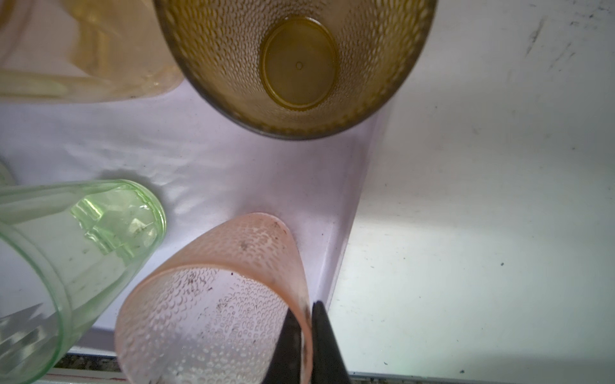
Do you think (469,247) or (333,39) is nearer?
(333,39)

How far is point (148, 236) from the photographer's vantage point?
0.433 feet

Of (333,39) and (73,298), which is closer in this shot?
(73,298)

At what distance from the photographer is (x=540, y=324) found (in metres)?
0.182

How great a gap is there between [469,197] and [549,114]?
6.8 cm

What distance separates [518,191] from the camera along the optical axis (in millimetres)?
153

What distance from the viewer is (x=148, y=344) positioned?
3.51 inches

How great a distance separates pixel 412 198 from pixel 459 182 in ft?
0.112

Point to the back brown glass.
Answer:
(296, 66)

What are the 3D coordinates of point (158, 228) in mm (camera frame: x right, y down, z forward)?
(-98, 25, 142)

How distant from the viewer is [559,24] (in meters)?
0.129

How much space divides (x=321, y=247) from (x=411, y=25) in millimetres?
127

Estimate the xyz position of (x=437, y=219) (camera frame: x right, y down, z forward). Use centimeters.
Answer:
(9.5, 2.1, 15.7)

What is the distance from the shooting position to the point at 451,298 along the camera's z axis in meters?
0.174

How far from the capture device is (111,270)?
0.104m

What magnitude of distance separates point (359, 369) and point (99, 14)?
25.9 centimetres

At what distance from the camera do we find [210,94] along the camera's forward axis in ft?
0.201

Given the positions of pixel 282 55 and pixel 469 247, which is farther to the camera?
pixel 469 247
